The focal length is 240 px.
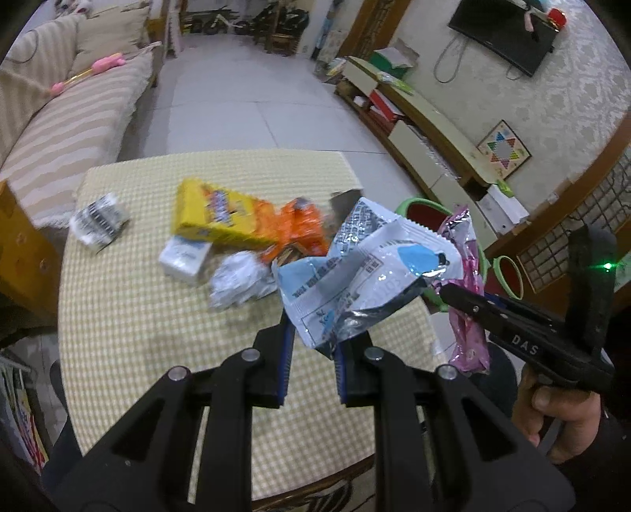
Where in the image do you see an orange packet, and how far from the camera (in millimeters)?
(299, 223), 303 millimeters

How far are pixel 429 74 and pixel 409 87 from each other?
0.229 metres

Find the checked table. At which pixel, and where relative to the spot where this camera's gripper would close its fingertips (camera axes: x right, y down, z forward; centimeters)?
[129,314], offset (-21.9, 4.6, 8.7)

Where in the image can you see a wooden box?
(20, 243)

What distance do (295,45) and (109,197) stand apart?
3.063 metres

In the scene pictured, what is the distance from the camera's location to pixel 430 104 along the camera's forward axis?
1.401 meters

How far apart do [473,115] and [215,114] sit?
165.2 centimetres

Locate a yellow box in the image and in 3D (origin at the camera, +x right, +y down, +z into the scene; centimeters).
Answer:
(217,213), at (-10.2, -3.6, 23.8)

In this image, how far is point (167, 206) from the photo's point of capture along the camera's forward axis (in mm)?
310

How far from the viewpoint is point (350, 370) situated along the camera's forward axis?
0.240 feet

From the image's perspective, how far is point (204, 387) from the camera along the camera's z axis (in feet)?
0.211

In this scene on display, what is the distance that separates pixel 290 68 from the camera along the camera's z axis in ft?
6.452

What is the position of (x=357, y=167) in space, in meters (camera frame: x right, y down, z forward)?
(0.243, -0.449, 1.285)

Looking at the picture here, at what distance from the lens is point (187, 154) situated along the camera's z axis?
0.373m

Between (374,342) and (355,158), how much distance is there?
1216 millimetres

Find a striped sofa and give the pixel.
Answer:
[59,118]

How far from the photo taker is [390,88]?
1284 millimetres

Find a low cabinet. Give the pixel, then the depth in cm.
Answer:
[413,118], 122.4 cm

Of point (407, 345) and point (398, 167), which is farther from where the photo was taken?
point (398, 167)

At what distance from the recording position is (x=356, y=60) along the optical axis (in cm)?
149.1

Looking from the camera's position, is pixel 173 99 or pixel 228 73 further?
pixel 228 73

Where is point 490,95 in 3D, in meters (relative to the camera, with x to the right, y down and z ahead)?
(1.132, -0.975, 0.997)

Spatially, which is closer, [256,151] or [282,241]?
[282,241]
